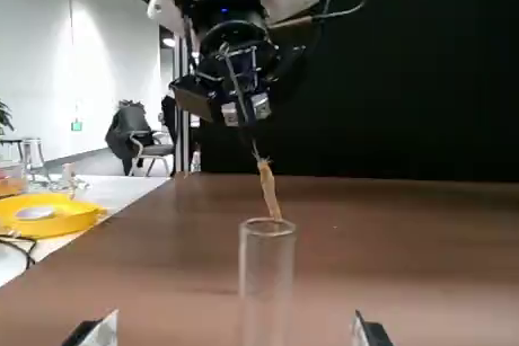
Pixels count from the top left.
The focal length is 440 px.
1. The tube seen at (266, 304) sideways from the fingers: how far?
Right by 11 mm.
